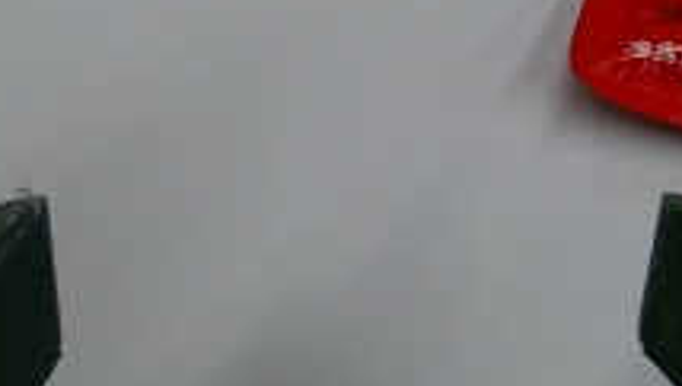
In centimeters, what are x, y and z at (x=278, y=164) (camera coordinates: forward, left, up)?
(17.4, 1.6, 0.7)

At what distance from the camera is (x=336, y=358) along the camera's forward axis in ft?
0.487

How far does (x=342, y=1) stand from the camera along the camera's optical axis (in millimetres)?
205

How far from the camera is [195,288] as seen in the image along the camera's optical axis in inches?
6.12

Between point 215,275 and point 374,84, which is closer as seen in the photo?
point 215,275

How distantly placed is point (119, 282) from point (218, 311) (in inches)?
0.96

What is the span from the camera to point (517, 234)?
6.54 inches

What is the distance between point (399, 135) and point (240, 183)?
0.141 ft

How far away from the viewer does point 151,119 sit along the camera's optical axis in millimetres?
180

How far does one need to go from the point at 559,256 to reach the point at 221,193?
81 millimetres

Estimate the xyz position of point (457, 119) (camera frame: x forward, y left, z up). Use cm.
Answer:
(18.3, -3.0, 1.9)

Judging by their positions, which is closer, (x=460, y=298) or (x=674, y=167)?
(x=460, y=298)

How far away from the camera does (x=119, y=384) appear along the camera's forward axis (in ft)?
0.469

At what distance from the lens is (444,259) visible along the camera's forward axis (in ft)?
0.530

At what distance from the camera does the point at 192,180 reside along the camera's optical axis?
6.72 inches

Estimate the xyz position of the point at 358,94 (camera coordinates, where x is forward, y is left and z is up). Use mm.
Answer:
(187, -4, 27)

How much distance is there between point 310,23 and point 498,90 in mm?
56

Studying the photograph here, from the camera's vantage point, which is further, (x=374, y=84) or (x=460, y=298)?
(x=374, y=84)

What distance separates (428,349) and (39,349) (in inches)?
3.40

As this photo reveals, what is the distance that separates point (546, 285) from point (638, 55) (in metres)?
0.063

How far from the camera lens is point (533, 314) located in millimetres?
156
